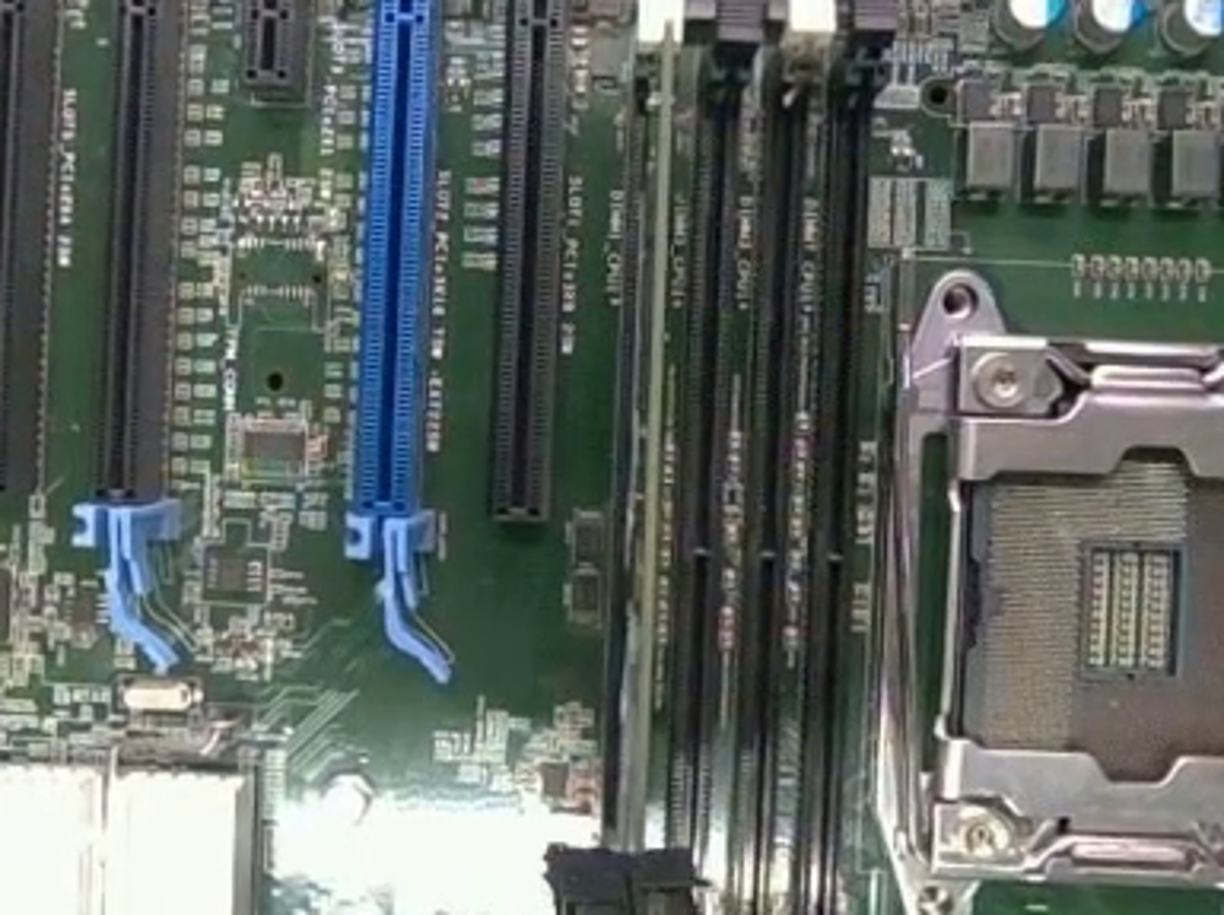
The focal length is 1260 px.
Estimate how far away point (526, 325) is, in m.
0.196
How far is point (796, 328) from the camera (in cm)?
19.6
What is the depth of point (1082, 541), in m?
0.193
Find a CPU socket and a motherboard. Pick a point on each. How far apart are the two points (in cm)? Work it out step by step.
CPU socket: pixel (1139, 646), depth ≈ 19.3 cm
Motherboard: pixel (383, 443), depth ≈ 19.1 cm
Offset in the image plane ≈ 12.1 cm
Depth offset = 19.3 − 19.1 = 0.2 cm
Straight-line distance = √(offset in the image plane² + depth offset²) = √(12.1² + 0.2²) = 12.1 cm
